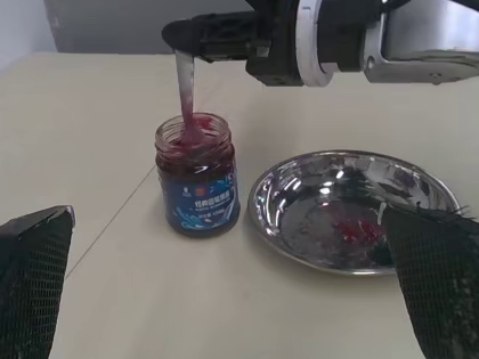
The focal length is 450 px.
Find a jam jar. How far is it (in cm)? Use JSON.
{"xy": [197, 172], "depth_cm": 30.4}
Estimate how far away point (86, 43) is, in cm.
83.7
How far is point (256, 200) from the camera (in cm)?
33.6
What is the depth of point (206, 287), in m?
0.30
